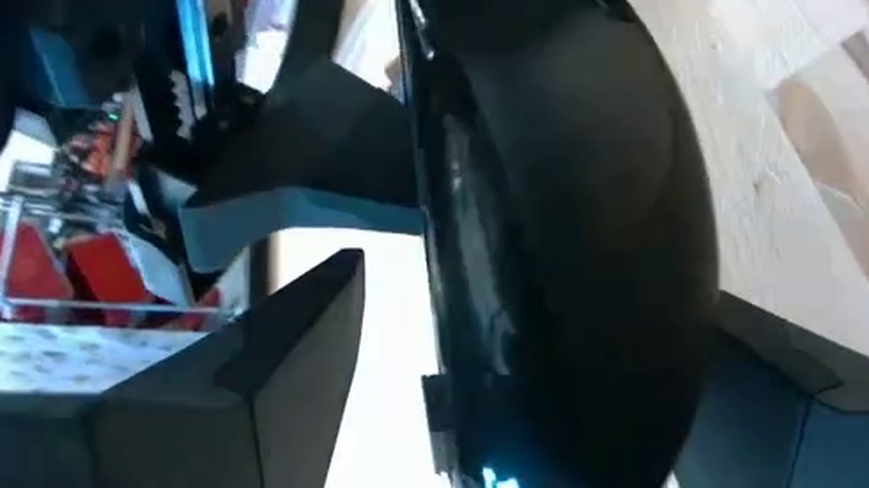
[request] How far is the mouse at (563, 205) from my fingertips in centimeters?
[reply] That's about 5.5 cm.
